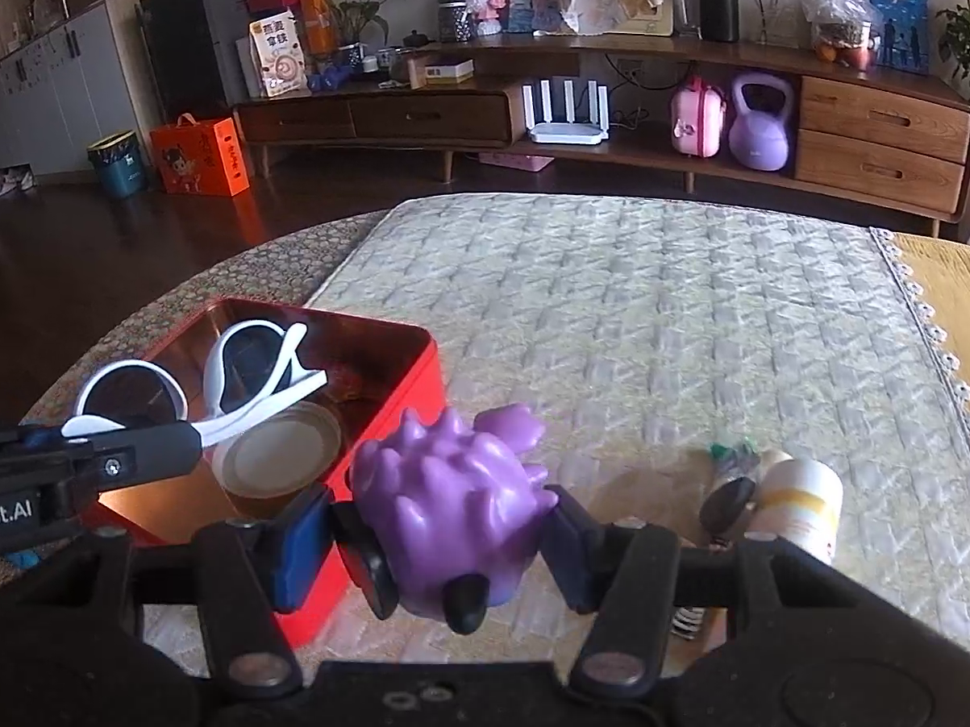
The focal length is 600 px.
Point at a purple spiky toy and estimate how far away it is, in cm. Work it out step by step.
Position in the image: (448, 499)
Opposite edges: (374, 533), (556, 498)
Apparent span = sqrt((556 - 374)**2 + (533 - 498)**2) = 185 px
True span ~ 3.8 cm
Distance = focal length * true span / apparent span = 600 * 3.8 / 185 = 12.3 cm
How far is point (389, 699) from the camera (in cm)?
5.2
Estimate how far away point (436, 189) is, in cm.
193.6
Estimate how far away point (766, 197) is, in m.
1.479
